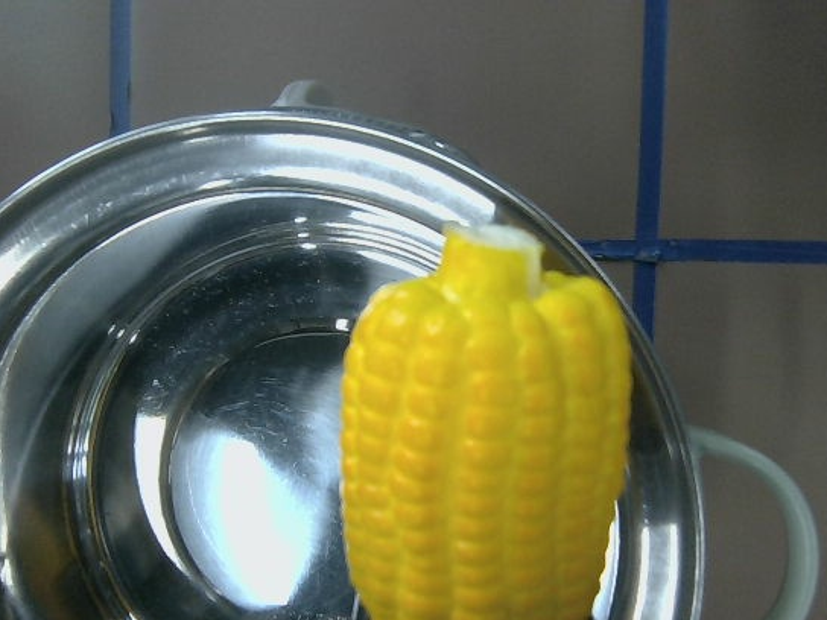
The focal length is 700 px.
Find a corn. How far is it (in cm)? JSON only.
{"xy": [488, 386], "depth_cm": 10.0}
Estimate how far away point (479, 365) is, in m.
0.100
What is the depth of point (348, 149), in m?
0.184
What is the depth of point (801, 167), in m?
0.308
